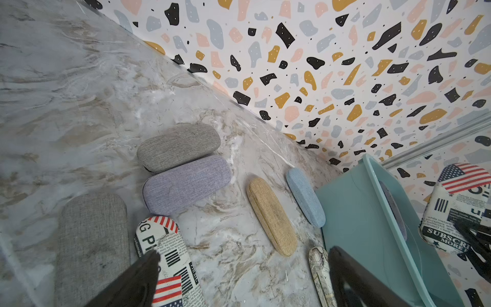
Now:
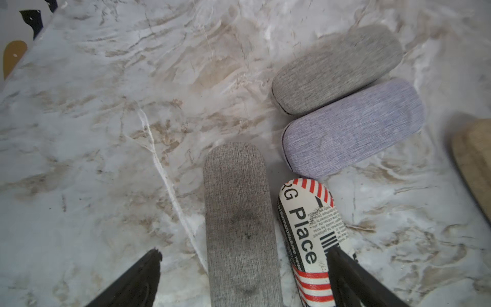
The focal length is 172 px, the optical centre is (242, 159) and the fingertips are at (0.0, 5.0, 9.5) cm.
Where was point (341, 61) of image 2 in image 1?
[185, 142]
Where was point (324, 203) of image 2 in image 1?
[170, 231]
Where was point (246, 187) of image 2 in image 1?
[104, 226]
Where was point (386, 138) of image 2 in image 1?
[211, 187]
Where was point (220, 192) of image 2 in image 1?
[78, 233]
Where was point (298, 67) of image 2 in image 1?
[157, 142]
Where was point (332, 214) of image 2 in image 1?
[175, 238]
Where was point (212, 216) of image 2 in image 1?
[65, 256]
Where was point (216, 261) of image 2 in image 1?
[65, 296]
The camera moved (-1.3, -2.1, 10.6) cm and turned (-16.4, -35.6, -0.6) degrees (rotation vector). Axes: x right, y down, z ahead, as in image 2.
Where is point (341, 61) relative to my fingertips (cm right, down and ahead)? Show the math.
Match in image 1: (185, 142)
Lens distortion: small
Corrected for the turn = (185, 142) rotated by (16.4, 35.6, 0.6) degrees = (297, 88)
Disparity in x = 297 - 341 = -44 px
Pixels from centre = 297 - 242 = 55 px
Depth = (focal length * move right - pixels from centre * move ahead) / disparity = (172 * (-1.3) - 55 * 10.6) / (-44) = (-223.6 - 583) / (-44) = -806.6 / (-44) = 18.3 cm
Right of the camera ~ 10.6 cm
Down from the camera ~ -9.8 cm
From the fingertips = (right, down, depth) - fingertips = (10.6, -9.8, 18.3) - (0.0, 5.0, 9.5) = (10.6, -14.8, 8.8) cm
If I closed now, would that point be between the fingertips? no
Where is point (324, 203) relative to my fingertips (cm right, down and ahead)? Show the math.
Match in image 1: (170, 231)
Lens distortion: small
Corrected for the turn = (170, 231) rotated by (16.4, 35.6, 0.6) degrees = (283, 174)
Disparity in x = 283 - 324 = -41 px
Pixels from centre = 283 - 242 = 41 px
Depth = (focal length * move right - pixels from centre * move ahead) / disparity = (172 * (-1.3) - 41 * 10.6) / (-41) = (-223.6 - 434.6) / (-41) = -658.2 / (-41) = 16.1 cm
Right of the camera ~ 7.6 cm
Down from the camera ~ 3.8 cm
From the fingertips = (right, down, depth) - fingertips = (7.6, 3.8, 16.1) - (0.0, 5.0, 9.5) = (7.6, -1.2, 6.6) cm
If I closed now, would that point be between the fingertips? no
